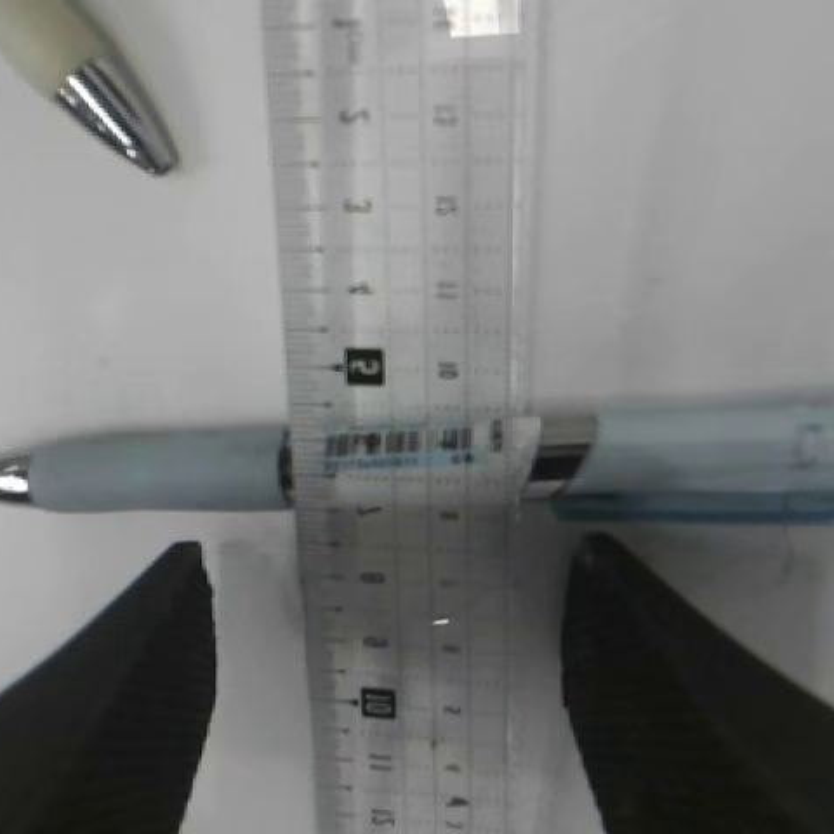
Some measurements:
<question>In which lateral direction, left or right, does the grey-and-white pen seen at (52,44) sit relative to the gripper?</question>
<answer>left</answer>
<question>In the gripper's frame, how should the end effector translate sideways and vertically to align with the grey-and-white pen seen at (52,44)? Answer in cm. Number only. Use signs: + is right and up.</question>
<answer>-4.3, 6.7</answer>
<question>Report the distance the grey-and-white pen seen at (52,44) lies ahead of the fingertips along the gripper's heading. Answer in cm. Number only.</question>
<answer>2.4</answer>
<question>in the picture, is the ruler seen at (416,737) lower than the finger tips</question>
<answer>yes</answer>
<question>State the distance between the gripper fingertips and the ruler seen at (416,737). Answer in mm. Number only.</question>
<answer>28</answer>
